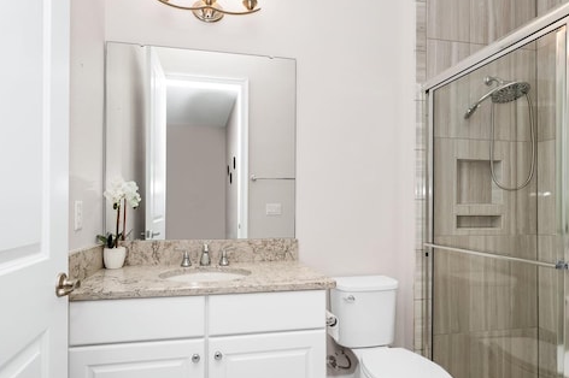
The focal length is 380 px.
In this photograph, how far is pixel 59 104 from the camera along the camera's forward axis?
0.91 metres

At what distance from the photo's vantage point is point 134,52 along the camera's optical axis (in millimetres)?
1840

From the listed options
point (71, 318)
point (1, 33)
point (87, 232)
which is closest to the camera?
point (1, 33)

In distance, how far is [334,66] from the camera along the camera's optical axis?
2.12 meters

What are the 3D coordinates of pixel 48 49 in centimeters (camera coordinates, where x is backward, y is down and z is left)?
(-85, -32, 54)

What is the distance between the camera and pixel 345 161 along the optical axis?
2110 millimetres

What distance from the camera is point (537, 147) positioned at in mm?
1589

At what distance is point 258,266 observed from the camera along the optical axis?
182cm

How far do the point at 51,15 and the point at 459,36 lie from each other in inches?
81.9

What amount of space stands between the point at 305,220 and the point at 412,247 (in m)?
0.60

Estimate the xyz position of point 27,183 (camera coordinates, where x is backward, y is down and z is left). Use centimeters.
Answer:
(-76, -1, 54)

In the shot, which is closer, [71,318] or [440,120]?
[71,318]

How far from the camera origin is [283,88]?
2026 mm

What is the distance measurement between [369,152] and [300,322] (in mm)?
1097

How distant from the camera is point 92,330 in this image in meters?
1.24

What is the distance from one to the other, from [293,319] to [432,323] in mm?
995

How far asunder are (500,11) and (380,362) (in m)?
2.08

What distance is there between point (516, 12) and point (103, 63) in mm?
2327

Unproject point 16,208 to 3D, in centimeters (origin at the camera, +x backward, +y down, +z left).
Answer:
(-72, 4, 53)

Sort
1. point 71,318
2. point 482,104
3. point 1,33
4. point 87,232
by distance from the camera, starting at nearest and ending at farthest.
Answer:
point 1,33, point 71,318, point 87,232, point 482,104

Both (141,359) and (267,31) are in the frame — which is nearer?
(141,359)

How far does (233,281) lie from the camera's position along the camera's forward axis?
146 cm
